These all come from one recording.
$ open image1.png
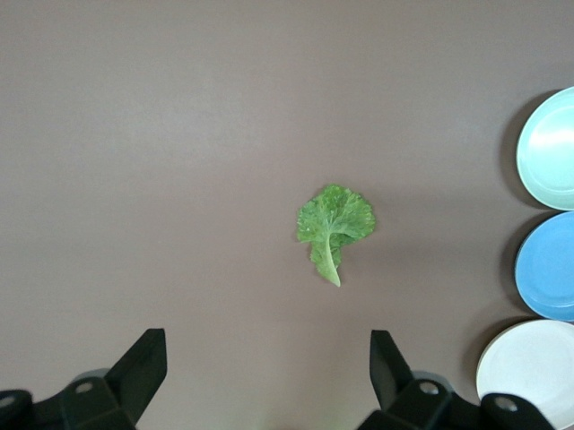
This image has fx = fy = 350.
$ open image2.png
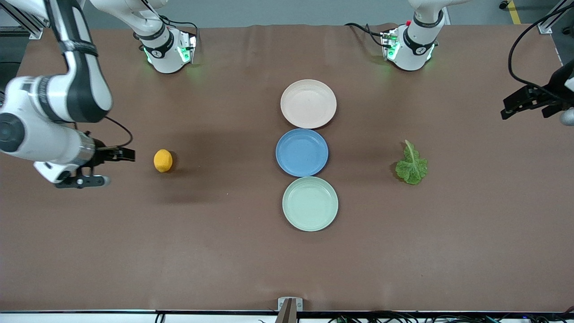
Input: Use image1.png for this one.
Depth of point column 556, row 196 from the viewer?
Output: 0.573 meters.
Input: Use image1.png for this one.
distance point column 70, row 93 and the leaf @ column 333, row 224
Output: 0.493 meters.
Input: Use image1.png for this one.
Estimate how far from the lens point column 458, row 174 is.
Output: 0.590 meters.
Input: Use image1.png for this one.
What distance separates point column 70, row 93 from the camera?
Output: 0.578 meters.
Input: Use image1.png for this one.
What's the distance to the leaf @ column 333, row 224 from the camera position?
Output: 0.590 meters.
